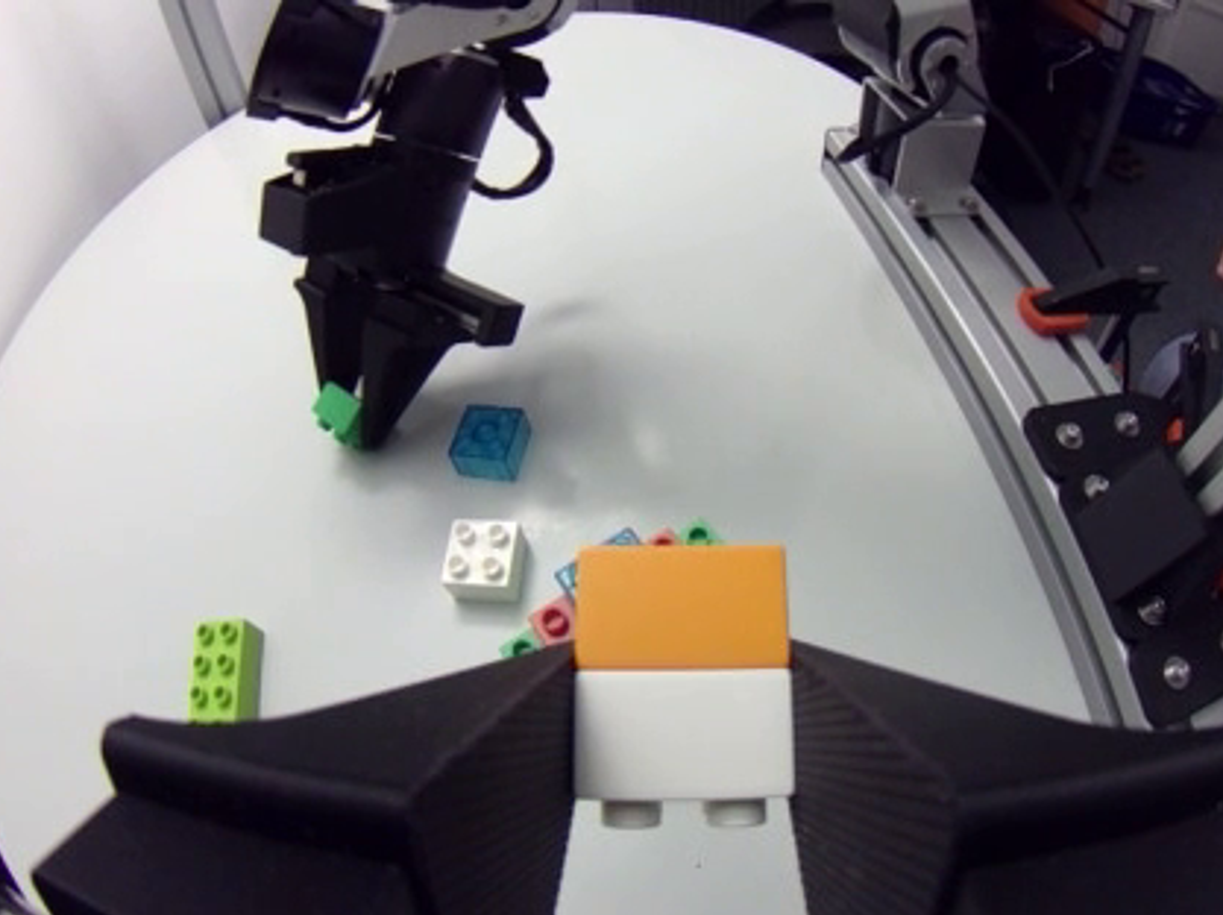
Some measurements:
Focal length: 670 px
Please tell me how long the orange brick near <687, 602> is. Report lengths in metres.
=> 0.031 m
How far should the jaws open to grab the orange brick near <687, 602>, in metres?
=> 0.018 m
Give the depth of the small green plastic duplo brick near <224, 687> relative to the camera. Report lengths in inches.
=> 9.5 in
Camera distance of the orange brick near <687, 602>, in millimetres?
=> 99 mm
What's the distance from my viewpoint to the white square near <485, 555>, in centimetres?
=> 27.9 cm
